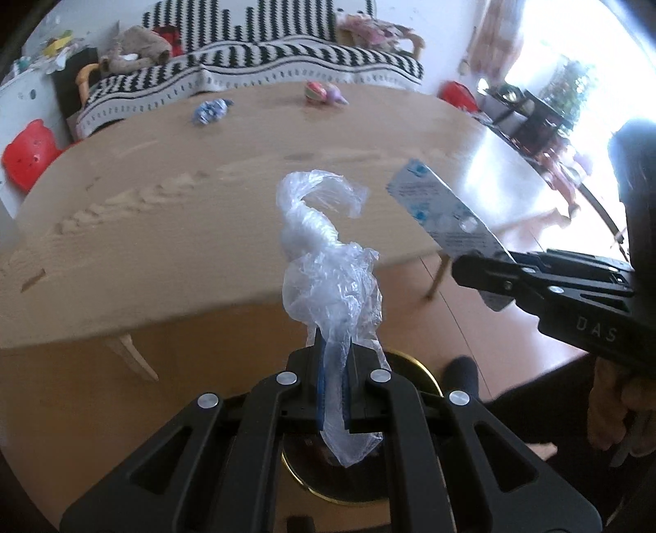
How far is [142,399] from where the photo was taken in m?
0.44

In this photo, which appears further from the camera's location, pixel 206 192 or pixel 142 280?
pixel 206 192

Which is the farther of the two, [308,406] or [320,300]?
[320,300]

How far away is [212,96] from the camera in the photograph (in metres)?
0.42

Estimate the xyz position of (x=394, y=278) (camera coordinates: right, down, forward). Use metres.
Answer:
(0.196, 0.038, 0.736)

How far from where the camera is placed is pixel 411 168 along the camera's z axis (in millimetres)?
151

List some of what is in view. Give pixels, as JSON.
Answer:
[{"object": "crumpled clear plastic bag", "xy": [324, 254]}]

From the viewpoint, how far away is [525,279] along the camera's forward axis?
3.84 inches

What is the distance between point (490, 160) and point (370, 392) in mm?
488

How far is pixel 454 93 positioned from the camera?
170.9 cm

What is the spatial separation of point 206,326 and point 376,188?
0.55m

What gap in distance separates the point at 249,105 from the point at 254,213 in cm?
30.2

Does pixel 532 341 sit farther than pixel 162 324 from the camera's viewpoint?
Yes

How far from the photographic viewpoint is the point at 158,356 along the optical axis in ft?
1.69

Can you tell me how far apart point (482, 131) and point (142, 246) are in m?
0.73

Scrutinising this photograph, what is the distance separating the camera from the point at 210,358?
1.773 feet

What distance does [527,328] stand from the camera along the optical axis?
2.226 ft

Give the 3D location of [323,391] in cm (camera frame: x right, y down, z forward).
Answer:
(-0.2, 4.1, 7.5)
